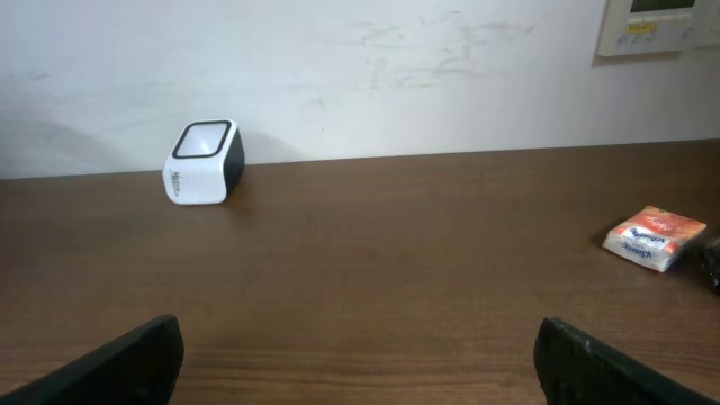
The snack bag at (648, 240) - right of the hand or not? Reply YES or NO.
YES

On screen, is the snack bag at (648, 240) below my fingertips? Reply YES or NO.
NO

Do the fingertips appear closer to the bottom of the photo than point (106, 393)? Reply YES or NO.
NO

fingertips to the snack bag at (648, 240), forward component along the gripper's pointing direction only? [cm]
22.5

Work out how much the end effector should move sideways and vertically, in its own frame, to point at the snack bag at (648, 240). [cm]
27.3 to the right and 10.4 down

